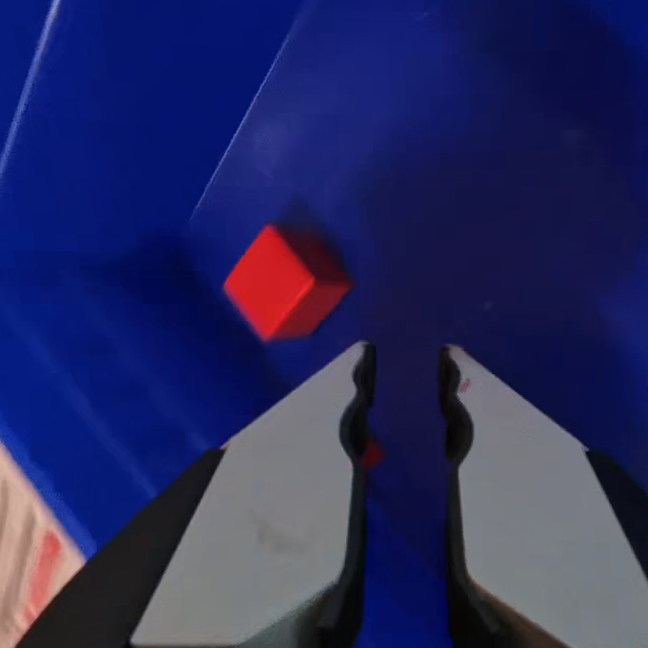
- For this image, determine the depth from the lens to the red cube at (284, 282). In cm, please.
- 19.6 centimetres
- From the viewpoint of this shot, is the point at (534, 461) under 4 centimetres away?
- No
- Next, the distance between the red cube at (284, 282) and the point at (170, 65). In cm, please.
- 8.5 centimetres
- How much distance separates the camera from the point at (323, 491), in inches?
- 3.3 inches
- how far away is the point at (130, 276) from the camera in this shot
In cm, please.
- 25.5 centimetres
